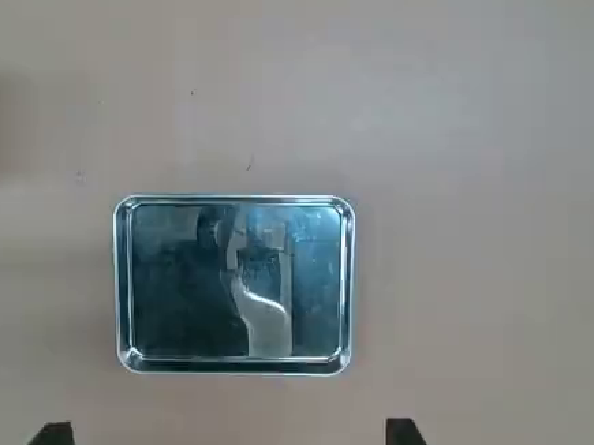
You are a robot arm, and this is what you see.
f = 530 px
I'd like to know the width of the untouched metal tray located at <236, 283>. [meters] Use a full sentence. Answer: The breadth of the untouched metal tray located at <236, 283> is about 0.265 meters.
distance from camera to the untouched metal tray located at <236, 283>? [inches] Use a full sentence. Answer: Measured from the camera, the untouched metal tray located at <236, 283> is 23.5 inches away.
